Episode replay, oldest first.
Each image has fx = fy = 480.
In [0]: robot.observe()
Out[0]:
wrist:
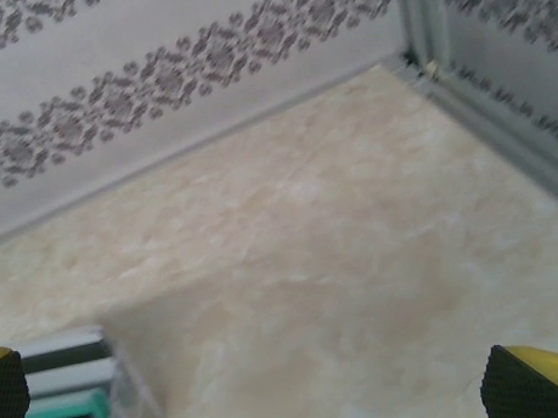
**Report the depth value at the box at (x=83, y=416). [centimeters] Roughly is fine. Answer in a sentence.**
From the viewpoint of this photo, the box at (x=83, y=416) is 25 cm away.

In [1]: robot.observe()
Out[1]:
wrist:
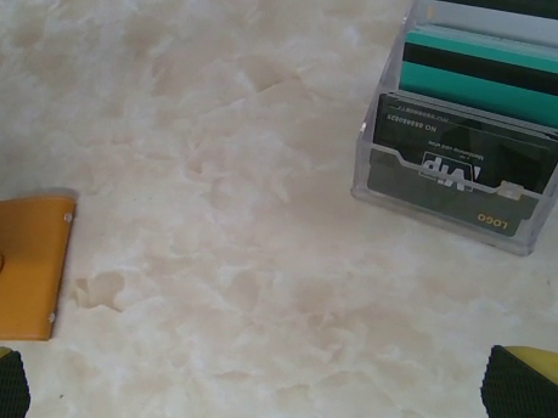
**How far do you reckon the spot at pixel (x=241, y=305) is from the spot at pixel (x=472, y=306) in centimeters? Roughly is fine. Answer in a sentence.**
The distance separating the spot at pixel (x=241, y=305) and the spot at pixel (x=472, y=306) is roughly 13 cm.

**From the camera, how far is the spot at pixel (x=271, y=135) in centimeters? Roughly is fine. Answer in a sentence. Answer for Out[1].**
Along the camera's viewing axis, the spot at pixel (x=271, y=135) is 34 cm out.

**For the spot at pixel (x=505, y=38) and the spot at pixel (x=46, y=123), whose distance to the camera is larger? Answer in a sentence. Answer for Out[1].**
Between the spot at pixel (x=505, y=38) and the spot at pixel (x=46, y=123), the one lying at greater depth is the spot at pixel (x=46, y=123).

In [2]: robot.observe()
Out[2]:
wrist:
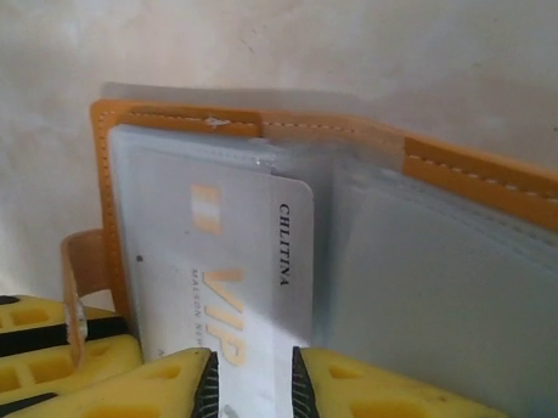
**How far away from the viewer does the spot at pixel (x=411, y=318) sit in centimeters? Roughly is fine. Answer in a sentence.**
The depth at the spot at pixel (x=411, y=318) is 10 cm.

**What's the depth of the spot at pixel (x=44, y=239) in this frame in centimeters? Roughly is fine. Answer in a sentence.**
The spot at pixel (x=44, y=239) is at a depth of 18 cm.

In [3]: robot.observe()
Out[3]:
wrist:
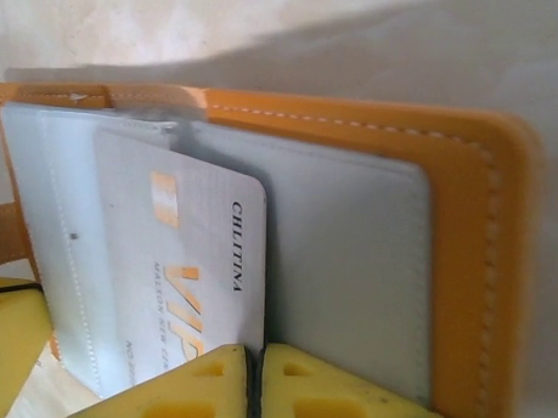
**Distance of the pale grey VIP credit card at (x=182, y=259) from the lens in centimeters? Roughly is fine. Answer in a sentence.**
The pale grey VIP credit card at (x=182, y=259) is at a depth of 10 cm.

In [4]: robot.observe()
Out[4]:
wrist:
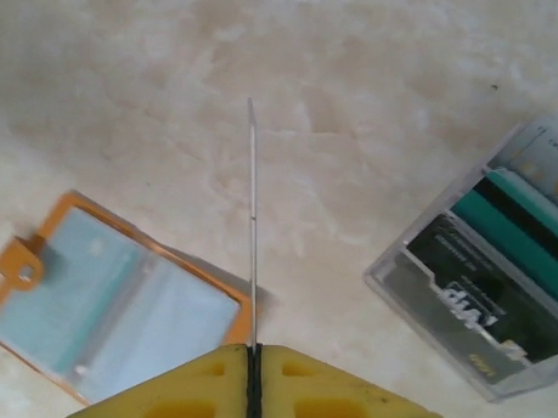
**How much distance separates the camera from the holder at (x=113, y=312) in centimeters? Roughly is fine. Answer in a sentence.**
Along the camera's viewing axis, the holder at (x=113, y=312) is 29 cm out.

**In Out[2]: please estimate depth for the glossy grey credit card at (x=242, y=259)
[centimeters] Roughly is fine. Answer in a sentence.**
The camera sees the glossy grey credit card at (x=242, y=259) at a depth of 11 cm.

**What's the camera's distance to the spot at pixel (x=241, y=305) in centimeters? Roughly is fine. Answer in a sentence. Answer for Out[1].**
The depth at the spot at pixel (x=241, y=305) is 30 cm.

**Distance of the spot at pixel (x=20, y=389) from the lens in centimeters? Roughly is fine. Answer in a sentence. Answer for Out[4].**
The distance between the lens and the spot at pixel (x=20, y=389) is 29 cm.

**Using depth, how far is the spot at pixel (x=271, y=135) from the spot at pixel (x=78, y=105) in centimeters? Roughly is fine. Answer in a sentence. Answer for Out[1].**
The distance of the spot at pixel (x=271, y=135) from the spot at pixel (x=78, y=105) is about 18 cm.

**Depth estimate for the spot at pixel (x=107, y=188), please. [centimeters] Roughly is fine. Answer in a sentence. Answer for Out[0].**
The distance between the lens and the spot at pixel (x=107, y=188) is 52 cm.

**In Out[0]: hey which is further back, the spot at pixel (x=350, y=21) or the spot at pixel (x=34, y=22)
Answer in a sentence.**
Comparing the spot at pixel (x=350, y=21) with the spot at pixel (x=34, y=22), the object at greater depth is the spot at pixel (x=350, y=21).

